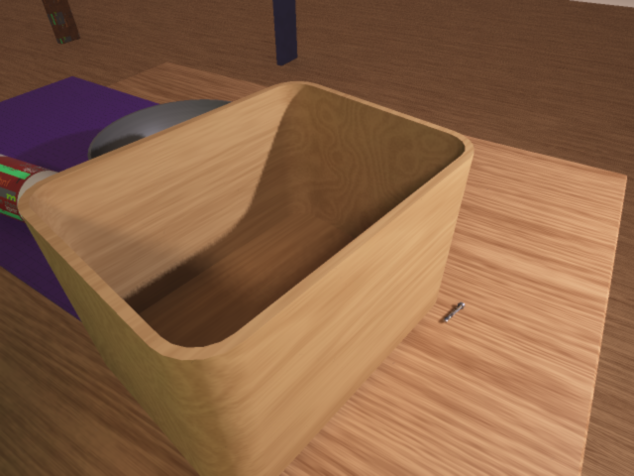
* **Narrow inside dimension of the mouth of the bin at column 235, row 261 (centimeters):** 16
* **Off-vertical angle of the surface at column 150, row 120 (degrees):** 11
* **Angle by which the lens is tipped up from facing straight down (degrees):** 49
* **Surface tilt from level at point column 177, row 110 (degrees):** 82
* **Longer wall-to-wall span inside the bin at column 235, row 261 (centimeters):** 21
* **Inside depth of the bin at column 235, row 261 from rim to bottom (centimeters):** 13
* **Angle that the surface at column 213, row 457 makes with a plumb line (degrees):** 0
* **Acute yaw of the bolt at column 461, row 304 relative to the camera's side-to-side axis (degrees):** 43
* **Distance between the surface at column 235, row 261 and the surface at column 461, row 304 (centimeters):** 19
